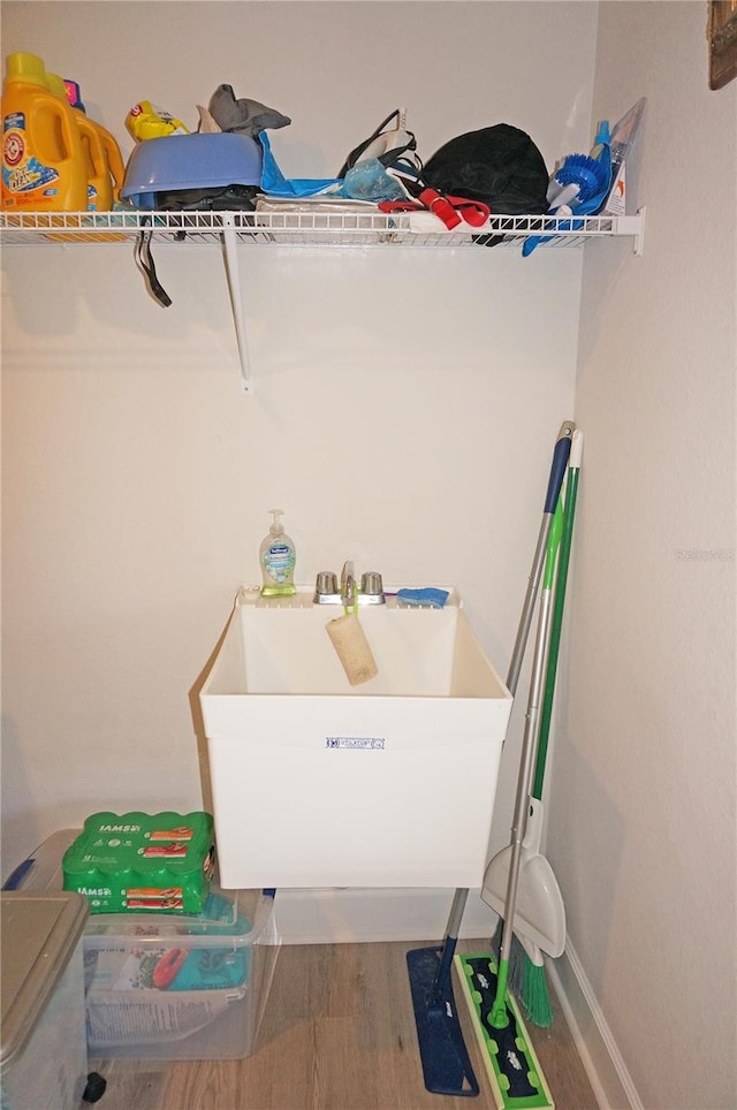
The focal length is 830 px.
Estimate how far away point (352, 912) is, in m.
1.93
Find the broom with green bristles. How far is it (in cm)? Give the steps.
Position in the image: (519, 955)
Endpoints: (533, 1024), (575, 434)
Span in pixels = sqrt((575 - 533)**2 + (1024 - 434)**2) = 591 px
Physical span ~ 122.9 cm
Depth = focal length * physical span / span in pixels = 830 * 122.9 / 591 = 172.6 cm
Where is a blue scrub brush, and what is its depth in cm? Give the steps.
Position in the image: (585, 182)
Endpoints: (525, 257), (608, 124)
Span in pixels = sqrt((608 - 525)**2 + (257 - 124)**2) = 157 px
Physical span ~ 26.8 cm
Depth = focal length * physical span / span in pixels = 830 * 26.8 / 157 = 141.7 cm
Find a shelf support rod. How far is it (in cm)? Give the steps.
Position in the image: (236, 298)
Endpoints: (225, 213), (248, 393)
Span in pixels = sqrt((248 - 225)**2 + (393 - 213)**2) = 181 px
Physical span ~ 32.4 cm
Depth = focal length * physical span / span in pixels = 830 * 32.4 / 181 = 148.6 cm
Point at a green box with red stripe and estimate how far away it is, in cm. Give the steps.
Position in the image: (143, 861)
Endpoints: (62, 867), (213, 857)
Span in pixels = sqrt((213 - 62)**2 + (867 - 857)**2) = 151 px
Physical span ~ 29.3 cm
Depth = focal length * physical span / span in pixels = 830 * 29.3 / 151 = 161.1 cm
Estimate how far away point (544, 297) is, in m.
1.68
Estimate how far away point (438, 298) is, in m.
1.67
